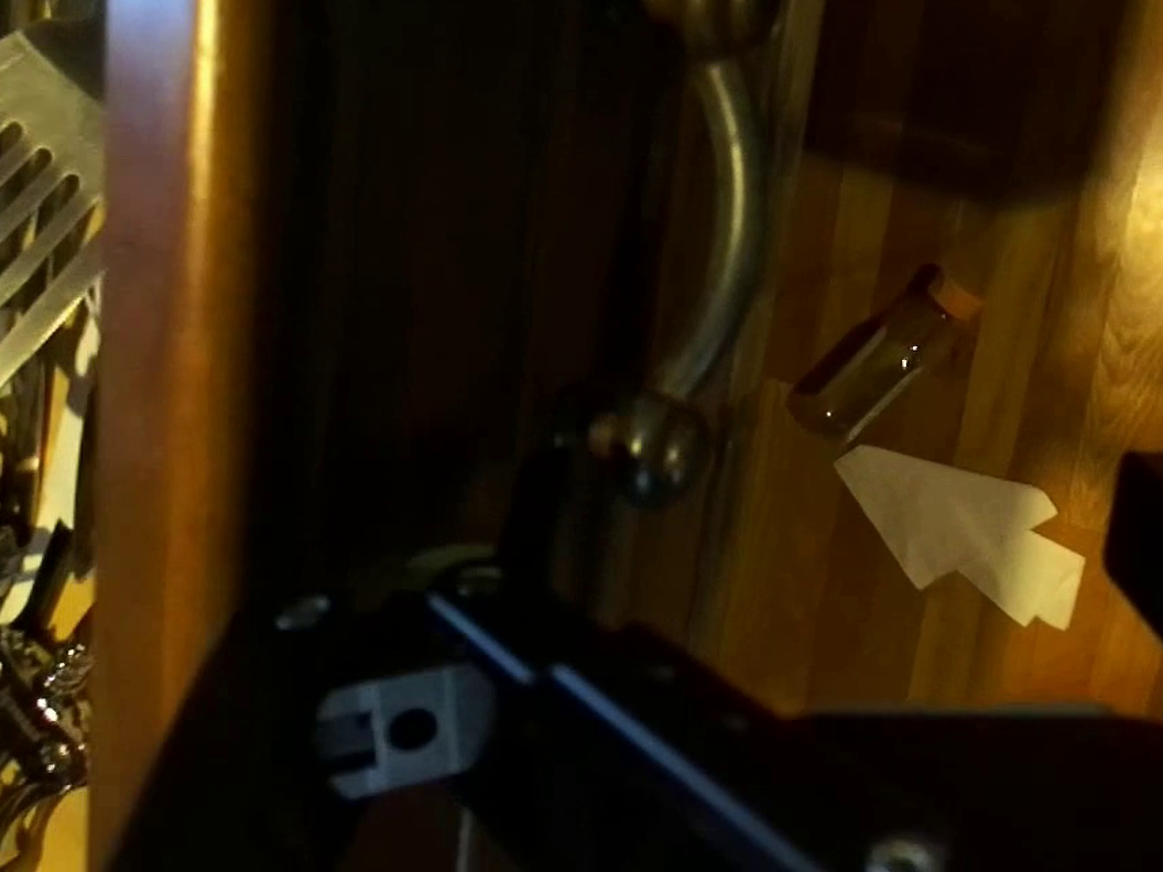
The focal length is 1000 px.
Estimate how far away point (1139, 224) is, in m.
0.85
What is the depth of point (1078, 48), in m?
0.86
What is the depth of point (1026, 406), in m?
0.91
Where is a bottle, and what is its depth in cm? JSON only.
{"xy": [904, 337], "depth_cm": 93.4}
